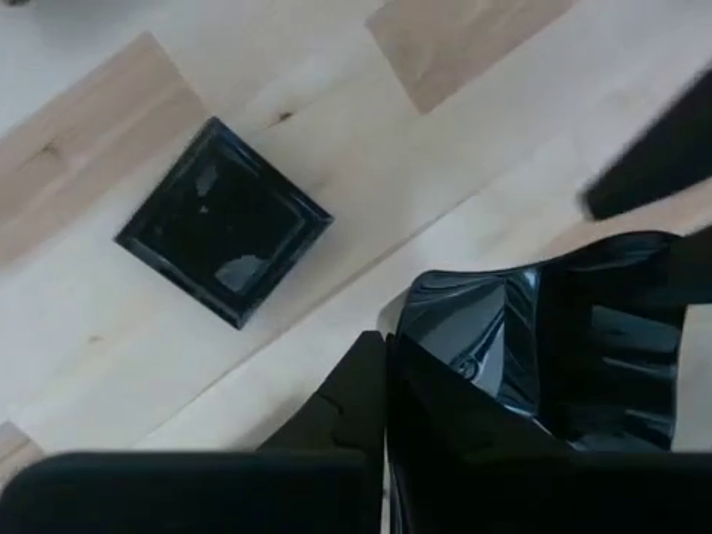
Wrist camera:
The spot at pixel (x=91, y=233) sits 19.5 centimetres from the camera.
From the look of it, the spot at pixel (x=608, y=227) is 24.7 centimetres from the camera.
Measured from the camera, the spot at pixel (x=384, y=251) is 22.4 centimetres away.
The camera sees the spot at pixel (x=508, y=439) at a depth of 6.1 centimetres.
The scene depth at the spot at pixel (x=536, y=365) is 12.2 centimetres.
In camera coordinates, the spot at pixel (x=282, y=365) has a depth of 22.6 centimetres.
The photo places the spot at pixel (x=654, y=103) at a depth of 23.7 centimetres.
